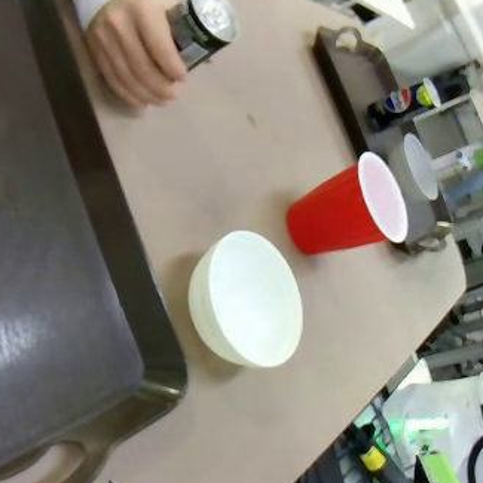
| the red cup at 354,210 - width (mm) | 78 |
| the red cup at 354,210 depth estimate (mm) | 523 |
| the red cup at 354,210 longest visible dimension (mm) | 127 |
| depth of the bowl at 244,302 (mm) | 429 |
